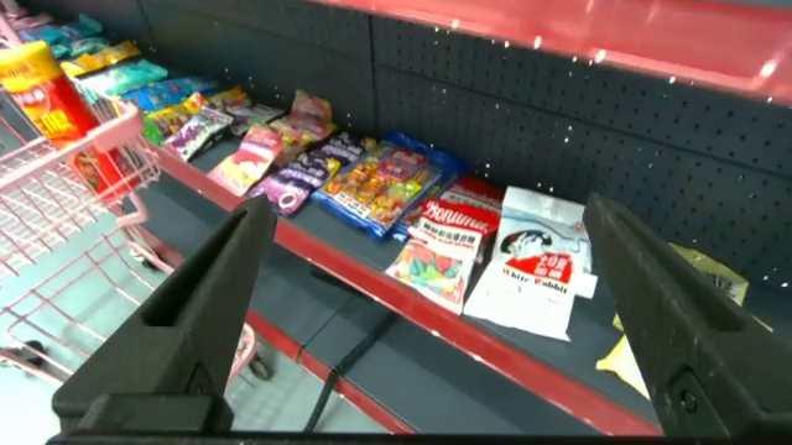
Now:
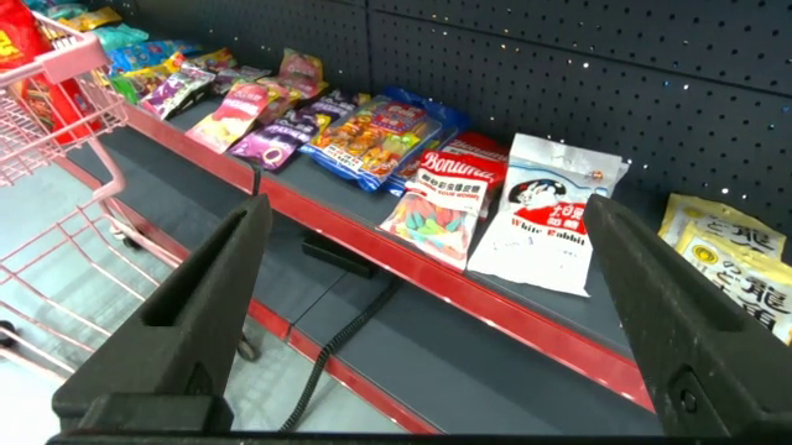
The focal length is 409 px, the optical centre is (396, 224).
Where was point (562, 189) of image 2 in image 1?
[548, 240]
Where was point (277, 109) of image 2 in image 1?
[291, 152]
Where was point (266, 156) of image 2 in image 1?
[282, 201]
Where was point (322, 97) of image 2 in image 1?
[331, 139]
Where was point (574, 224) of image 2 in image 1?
[558, 274]
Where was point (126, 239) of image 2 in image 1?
[145, 261]
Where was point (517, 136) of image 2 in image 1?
[509, 189]
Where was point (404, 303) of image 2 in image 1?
[406, 328]
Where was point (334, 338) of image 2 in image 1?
[343, 360]
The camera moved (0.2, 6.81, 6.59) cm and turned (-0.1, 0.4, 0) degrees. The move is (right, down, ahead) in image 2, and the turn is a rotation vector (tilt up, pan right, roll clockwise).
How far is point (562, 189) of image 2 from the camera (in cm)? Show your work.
Match in image 1: (548, 240)
Lens distortion: small
Without the rotation = (548, 240) rotated by (0.1, -0.4, 0) degrees = (545, 239)
Disparity in y = 239 - 189 = 50 px
Pixels from centre = 239 - 224 = 15 px
Depth = (focal length * move down - pixels from centre * move ahead) / disparity = (409 * 6.81 - 15 * 6.59) / 50 = (2785.29 - 98.85) / 50 = 2686.44 / 50 = 53.7 cm
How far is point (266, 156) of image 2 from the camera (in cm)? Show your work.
Match in image 1: (282, 201)
Lens distortion: small
Without the rotation = (282, 201) rotated by (0.1, -0.4, 0) degrees = (279, 200)
Disparity in y = 200 - 156 = 44 px
Pixels from centre = 200 - 224 = -24 px
Depth = (focal length * move down - pixels from centre * move ahead) / disparity = (409 * 6.81 - (-24) * 6.59) / 44 = (2785.29 - (-158.16)) / 44 = 2943.45 / 44 = 66.9 cm
